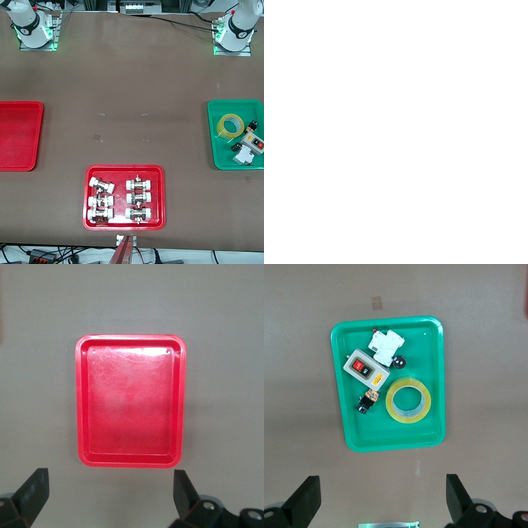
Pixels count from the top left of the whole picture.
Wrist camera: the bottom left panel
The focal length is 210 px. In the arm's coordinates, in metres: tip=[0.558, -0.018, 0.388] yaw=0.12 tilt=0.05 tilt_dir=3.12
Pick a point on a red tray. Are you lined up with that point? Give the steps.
Red tray: pixel (131, 407)
Going straight down, the gripper lands at: (128, 403)
Gap right in the image ≈ 0.008 m
Gap up in the image ≈ -0.012 m
Image right, in the arm's axes = (cos(yaw), sin(yaw)) = (cos(0.12), sin(0.12)) = (0.993, 0.120)
Image up, in the arm's axes = (-sin(yaw), cos(yaw)) = (-0.120, 0.993)
Move = gap right × image right + gap up × image up = 0.008 × (0.993, 0.120) + (-0.012) × (-0.120, 0.993) = (0.009, -0.011) m
Goal = tip + move = (0.558, -0.018) + (0.009, -0.011) = (0.567, -0.029) m
Distance to move = √(0.009² + (-0.011)²) = 0.014 m
Lined up (within 0.02 m)? 0.014 < 0.02, so yes
